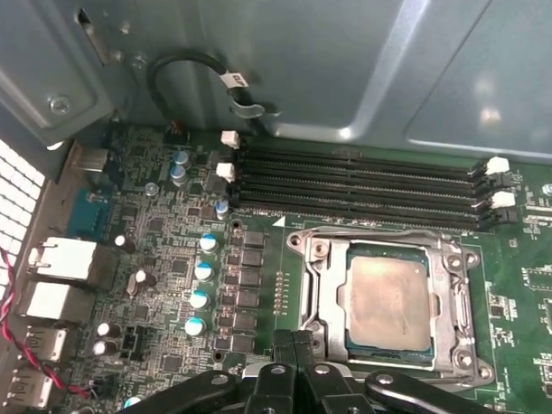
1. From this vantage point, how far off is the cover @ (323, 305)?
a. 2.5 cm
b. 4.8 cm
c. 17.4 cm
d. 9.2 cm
c.
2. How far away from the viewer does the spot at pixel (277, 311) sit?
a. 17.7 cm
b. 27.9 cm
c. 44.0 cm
a.
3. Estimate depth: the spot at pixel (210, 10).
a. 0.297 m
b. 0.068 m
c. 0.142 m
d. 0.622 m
c.
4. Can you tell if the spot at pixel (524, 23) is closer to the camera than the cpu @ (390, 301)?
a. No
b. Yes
b.
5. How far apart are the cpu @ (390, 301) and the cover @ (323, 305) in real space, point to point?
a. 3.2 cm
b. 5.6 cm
a.
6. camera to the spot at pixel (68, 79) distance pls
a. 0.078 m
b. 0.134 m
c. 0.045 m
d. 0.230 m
b.
